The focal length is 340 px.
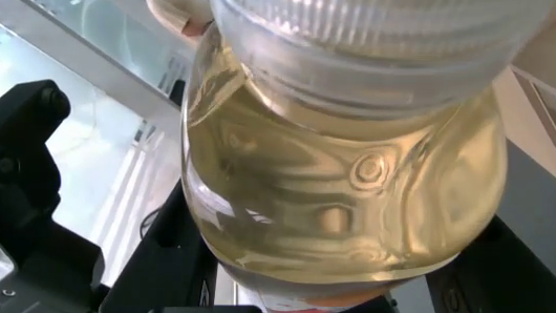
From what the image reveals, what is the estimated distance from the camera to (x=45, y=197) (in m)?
0.23

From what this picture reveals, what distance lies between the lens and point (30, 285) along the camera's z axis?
24.9 centimetres

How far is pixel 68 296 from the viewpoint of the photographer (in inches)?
10.49

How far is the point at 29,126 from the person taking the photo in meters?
0.21

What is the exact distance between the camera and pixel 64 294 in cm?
26.5

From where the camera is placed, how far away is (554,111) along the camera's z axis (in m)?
0.57

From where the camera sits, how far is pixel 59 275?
25.9cm

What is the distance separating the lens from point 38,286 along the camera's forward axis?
0.25m
